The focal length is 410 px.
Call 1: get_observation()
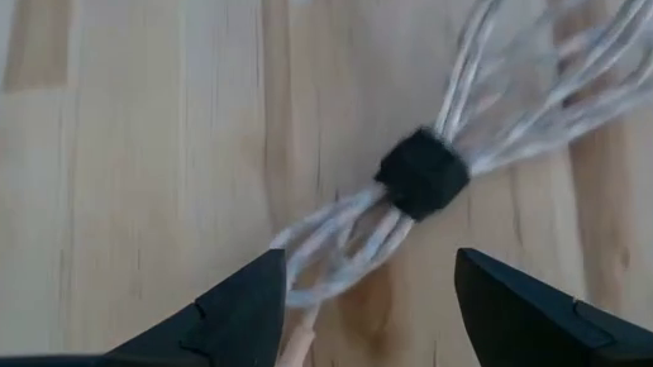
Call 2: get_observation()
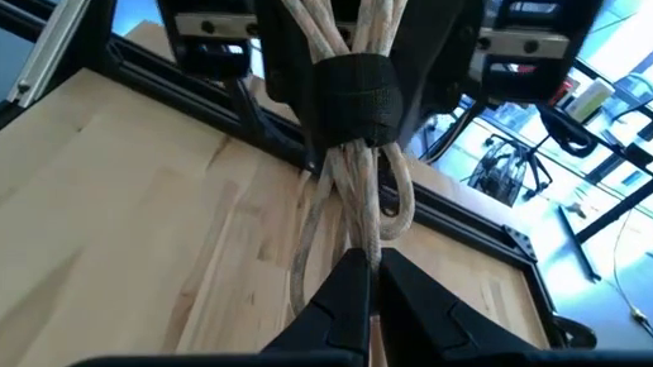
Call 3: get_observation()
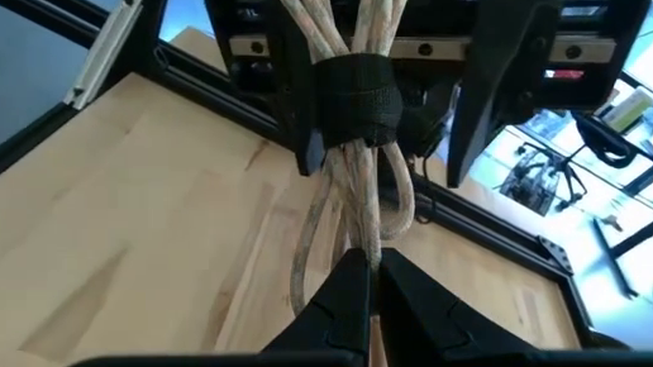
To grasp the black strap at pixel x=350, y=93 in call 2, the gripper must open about 2 cm.
